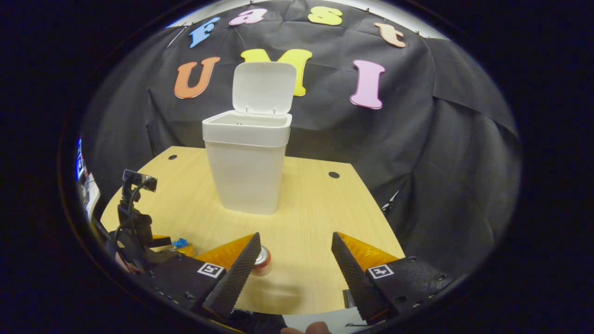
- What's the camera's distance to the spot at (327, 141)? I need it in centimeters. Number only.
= 70.8
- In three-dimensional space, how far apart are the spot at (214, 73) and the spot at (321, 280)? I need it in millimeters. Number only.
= 1023
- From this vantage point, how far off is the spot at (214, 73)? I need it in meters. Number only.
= 0.505
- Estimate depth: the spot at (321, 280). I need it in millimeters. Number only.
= 248
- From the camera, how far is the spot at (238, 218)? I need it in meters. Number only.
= 0.385
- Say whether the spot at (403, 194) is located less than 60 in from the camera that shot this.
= Yes
